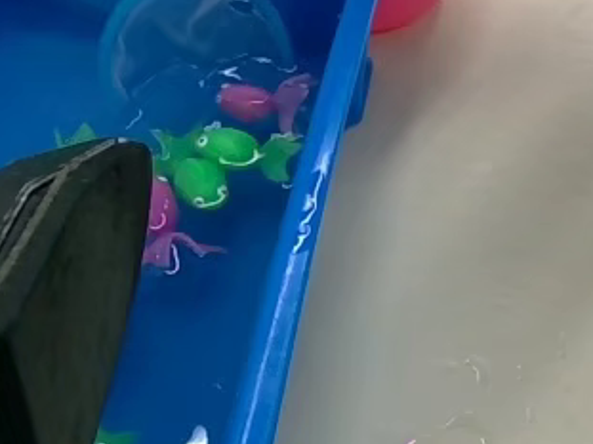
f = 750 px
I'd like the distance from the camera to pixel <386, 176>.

From the viewpoint of this photo, pixel <386, 176> is 10.5 inches away.

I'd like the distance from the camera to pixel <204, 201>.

From the viewpoint of this photo, pixel <204, 201> is 9.2 inches away.

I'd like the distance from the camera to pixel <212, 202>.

From the viewpoint of this photo, pixel <212, 202> is 9.3 inches away.

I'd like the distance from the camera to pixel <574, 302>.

From the viewpoint of this photo, pixel <574, 302> is 9.4 inches away.

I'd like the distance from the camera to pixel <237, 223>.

From the viewpoint of this photo, pixel <237, 223> is 9.5 inches away.

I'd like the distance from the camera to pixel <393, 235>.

From the viewpoint of this photo, pixel <393, 235> is 9.9 inches away.

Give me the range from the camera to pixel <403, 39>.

In camera coordinates, pixel <403, 39> has a depth of 12.4 inches.

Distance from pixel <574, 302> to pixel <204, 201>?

Pixel <204, 201> and pixel <574, 302> sit about 4.8 inches from each other.

